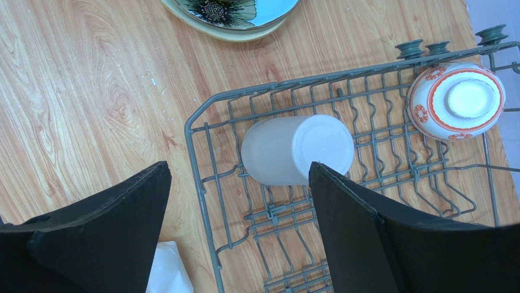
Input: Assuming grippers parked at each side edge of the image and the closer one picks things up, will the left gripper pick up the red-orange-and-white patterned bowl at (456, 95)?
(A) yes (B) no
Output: B
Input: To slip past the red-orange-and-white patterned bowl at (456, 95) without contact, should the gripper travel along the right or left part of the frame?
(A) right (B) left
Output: B
